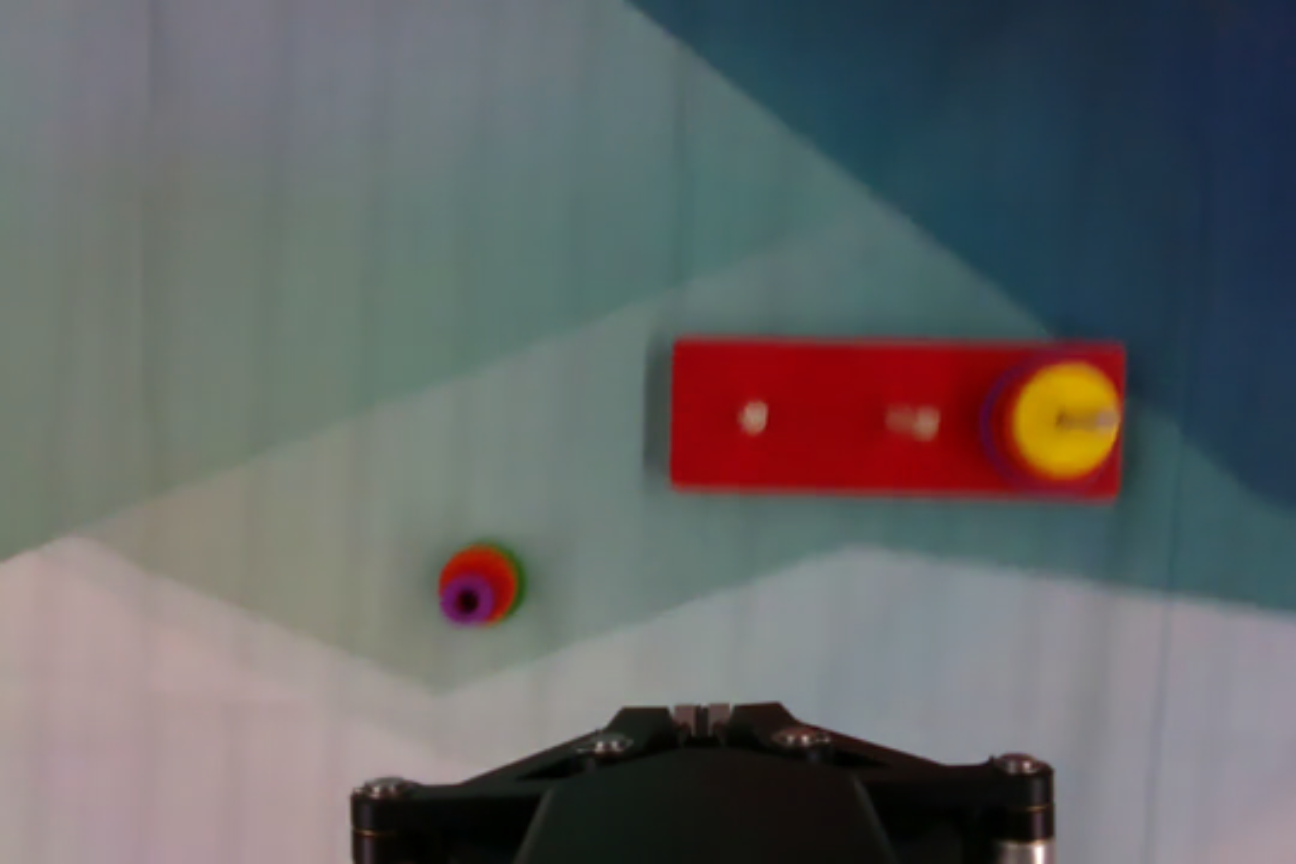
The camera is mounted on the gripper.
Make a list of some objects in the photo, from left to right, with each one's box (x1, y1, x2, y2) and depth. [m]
stacked colorful rings: [439, 542, 523, 626], 0.420 m
red peg board: [670, 336, 1126, 502], 0.431 m
yellow ring: [1008, 362, 1123, 482], 0.405 m

